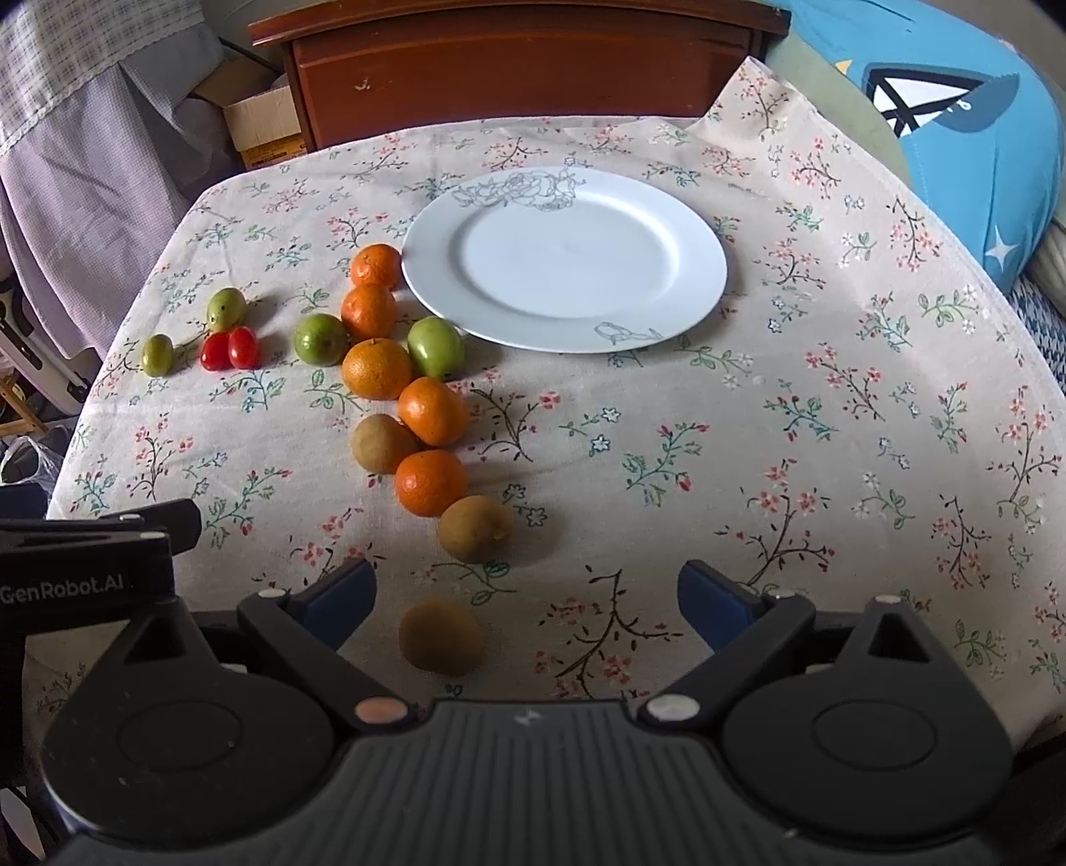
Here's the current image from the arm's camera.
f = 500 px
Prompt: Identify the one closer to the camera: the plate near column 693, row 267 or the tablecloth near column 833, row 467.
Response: That would be the tablecloth.

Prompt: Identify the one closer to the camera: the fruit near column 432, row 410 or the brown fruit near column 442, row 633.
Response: That would be the brown fruit.

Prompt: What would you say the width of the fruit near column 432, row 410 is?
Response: I'd estimate 3.3 centimeters.

